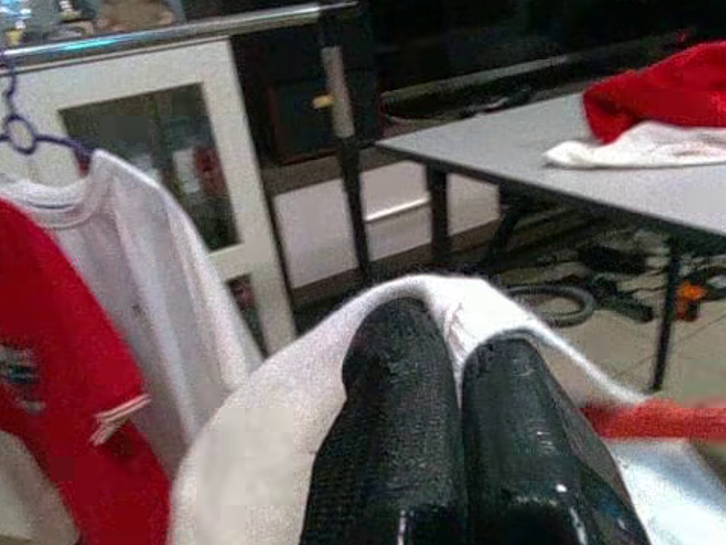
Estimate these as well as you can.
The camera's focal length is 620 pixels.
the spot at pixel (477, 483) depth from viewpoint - 63 mm.
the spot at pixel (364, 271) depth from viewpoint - 927 mm.
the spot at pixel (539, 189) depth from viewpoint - 642 mm.
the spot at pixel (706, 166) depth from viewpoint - 595 mm.
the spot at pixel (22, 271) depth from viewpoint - 562 mm.
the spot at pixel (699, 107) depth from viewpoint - 639 mm.
